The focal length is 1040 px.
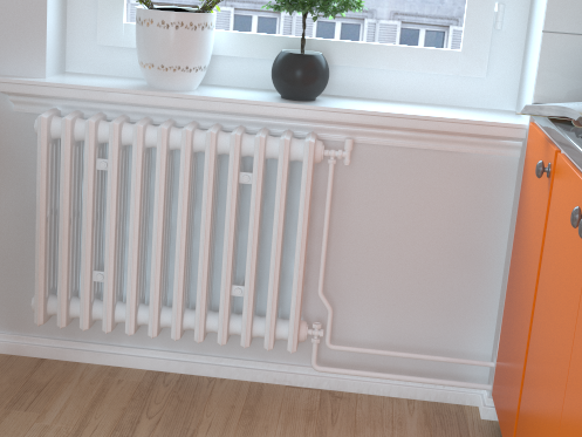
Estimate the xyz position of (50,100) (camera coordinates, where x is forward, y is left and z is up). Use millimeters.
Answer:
(2797, 650, 320)

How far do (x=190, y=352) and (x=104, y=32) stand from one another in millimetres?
937

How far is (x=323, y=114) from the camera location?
8.87 ft

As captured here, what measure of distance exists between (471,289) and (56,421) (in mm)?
1154

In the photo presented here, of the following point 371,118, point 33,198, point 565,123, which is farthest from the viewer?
point 33,198

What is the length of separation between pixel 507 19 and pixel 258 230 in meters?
0.89

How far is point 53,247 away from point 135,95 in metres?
0.49

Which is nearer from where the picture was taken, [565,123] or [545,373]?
[545,373]

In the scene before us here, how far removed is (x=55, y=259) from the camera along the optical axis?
9.53 feet

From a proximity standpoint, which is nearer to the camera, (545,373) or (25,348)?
(545,373)

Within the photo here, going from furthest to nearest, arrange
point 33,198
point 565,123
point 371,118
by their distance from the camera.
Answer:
point 33,198
point 371,118
point 565,123

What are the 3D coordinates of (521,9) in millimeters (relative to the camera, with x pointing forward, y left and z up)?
(2832, -624, 565)

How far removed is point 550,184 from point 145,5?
1190mm

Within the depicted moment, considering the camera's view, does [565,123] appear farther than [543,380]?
Yes

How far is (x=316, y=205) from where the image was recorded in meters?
2.82

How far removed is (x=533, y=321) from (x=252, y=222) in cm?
79

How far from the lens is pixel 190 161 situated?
8.83 ft

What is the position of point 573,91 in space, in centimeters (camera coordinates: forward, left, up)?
(261, -70, 32)

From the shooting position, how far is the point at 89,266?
278cm

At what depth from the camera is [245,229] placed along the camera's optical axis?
2856 mm

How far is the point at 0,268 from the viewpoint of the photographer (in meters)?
2.94

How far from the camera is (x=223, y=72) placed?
2.94 m

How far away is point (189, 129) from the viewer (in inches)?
105
